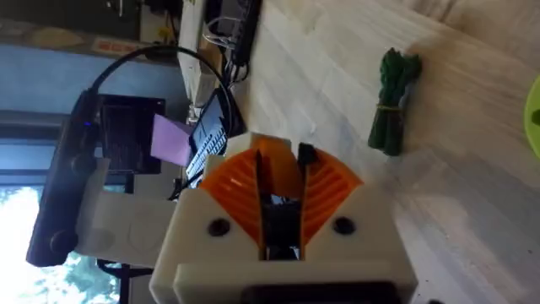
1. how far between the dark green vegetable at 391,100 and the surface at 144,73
326.7cm
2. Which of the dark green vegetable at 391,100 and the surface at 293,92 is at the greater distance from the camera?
the surface at 293,92
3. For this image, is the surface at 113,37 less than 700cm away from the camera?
yes
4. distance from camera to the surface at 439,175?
27.0cm
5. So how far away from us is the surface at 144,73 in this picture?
315.1cm
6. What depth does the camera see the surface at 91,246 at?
25.0cm
